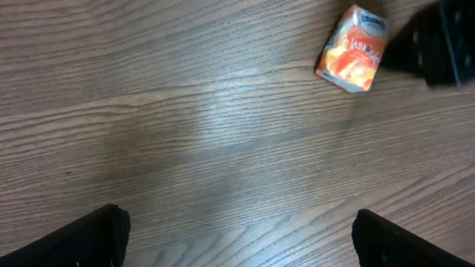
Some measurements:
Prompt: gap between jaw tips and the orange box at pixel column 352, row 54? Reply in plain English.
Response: Straight-line range from the fingertips to the orange box at pixel column 352, row 54: 21.7 cm.

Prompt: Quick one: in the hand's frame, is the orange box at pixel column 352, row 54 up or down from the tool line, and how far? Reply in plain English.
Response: The up/down offset of the orange box at pixel column 352, row 54 from the tool axis, in the gripper's own frame, is 3.8 cm up.

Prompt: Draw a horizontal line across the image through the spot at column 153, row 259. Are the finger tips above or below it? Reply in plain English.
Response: The finger tips appear above the spot at column 153, row 259 in the image.

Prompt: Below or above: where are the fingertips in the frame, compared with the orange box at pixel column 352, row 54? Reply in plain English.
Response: The fingertips appear below the orange box at pixel column 352, row 54 in the frame.

